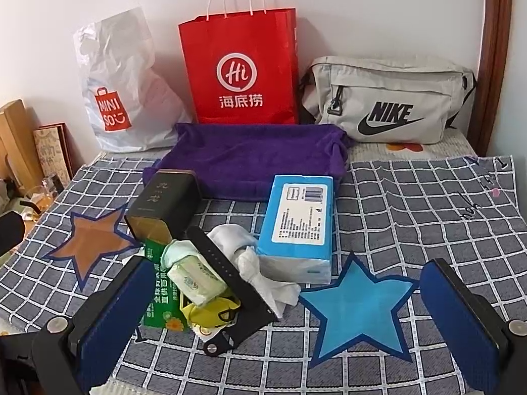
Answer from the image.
the blue tissue pack at column 294, row 248 span across - 9.0cm
distance from camera to the blue tissue pack at column 294, row 248 - 36.1cm
the blue star at column 358, row 307 camera depth - 34.1cm
